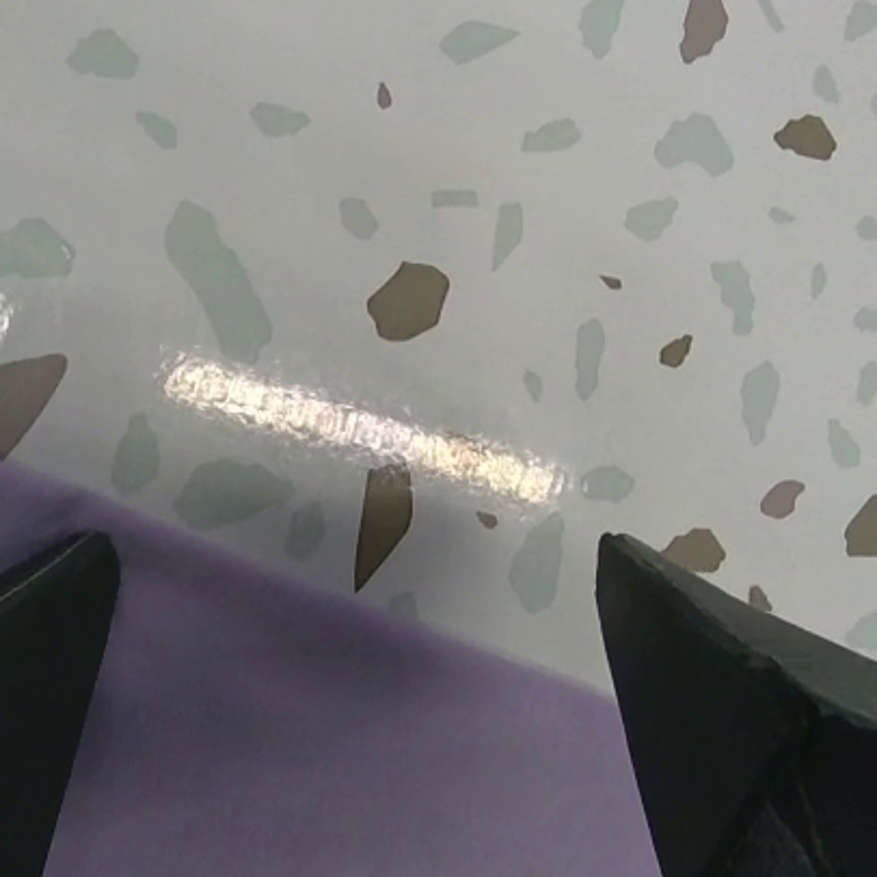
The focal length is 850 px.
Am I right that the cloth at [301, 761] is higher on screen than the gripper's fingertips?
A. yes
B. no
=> B
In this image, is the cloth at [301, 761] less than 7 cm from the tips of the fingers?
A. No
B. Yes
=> B
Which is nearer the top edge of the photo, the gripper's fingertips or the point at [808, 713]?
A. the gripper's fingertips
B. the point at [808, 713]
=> A
